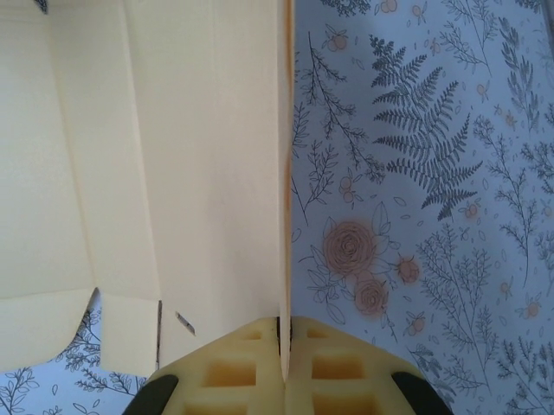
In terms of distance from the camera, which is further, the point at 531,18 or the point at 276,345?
the point at 531,18

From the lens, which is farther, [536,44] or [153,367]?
[536,44]

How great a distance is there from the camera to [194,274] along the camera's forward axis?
15.5 centimetres

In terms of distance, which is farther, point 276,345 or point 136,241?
point 136,241

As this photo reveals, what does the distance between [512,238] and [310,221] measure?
0.20 meters

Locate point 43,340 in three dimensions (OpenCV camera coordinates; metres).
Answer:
(-0.127, 0.071, 0.179)

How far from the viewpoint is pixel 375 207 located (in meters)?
0.26

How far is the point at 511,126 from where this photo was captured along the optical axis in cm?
30.7

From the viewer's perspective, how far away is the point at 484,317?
11.56 inches

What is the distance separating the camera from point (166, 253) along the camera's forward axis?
172 mm

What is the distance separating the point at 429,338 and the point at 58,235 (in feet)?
0.90

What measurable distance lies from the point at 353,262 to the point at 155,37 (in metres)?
0.19

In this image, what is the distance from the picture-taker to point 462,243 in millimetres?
286

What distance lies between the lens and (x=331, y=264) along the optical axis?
24.6 centimetres

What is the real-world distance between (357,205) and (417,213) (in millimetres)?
57

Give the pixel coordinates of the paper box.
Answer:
(208, 156)

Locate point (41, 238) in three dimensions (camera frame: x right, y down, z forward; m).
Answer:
(-0.125, 0.016, 0.175)

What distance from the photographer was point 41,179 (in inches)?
6.67
